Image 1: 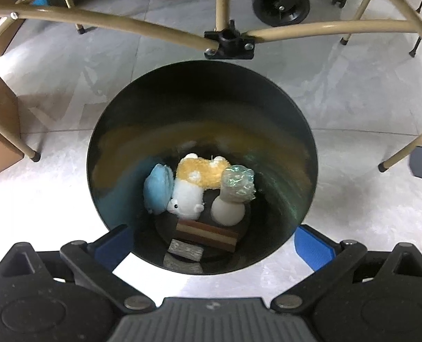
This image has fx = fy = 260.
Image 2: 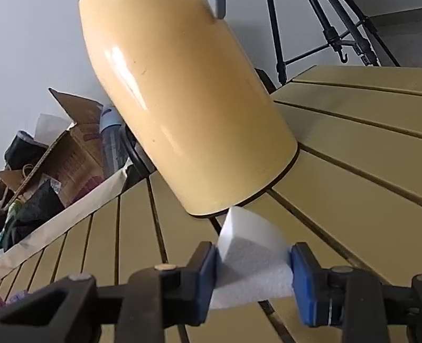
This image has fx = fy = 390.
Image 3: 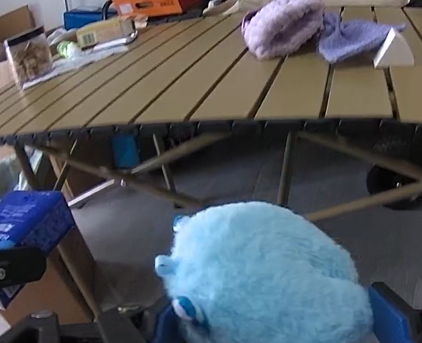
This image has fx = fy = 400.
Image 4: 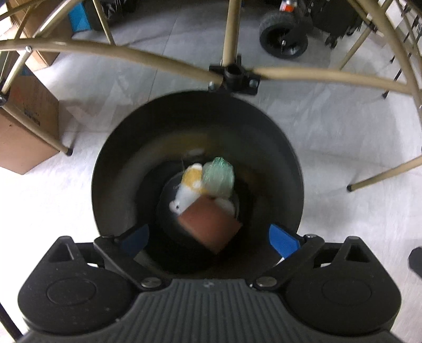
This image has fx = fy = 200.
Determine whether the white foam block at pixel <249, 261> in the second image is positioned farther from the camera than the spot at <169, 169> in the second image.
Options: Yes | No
No
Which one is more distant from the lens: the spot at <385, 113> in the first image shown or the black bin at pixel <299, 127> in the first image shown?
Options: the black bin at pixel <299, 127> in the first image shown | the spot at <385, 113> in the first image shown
the spot at <385, 113> in the first image shown
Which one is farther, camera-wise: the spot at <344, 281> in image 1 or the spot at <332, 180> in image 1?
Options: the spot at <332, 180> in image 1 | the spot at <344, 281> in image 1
the spot at <332, 180> in image 1
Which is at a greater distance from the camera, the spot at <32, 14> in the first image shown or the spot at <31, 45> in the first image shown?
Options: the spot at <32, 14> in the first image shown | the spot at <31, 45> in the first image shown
the spot at <31, 45> in the first image shown
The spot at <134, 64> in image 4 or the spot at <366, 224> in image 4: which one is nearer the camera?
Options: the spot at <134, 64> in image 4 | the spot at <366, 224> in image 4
the spot at <366, 224> in image 4
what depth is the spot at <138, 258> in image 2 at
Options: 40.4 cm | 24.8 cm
40.4 cm
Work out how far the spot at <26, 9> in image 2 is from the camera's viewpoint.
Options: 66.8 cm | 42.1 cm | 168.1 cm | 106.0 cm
106.0 cm
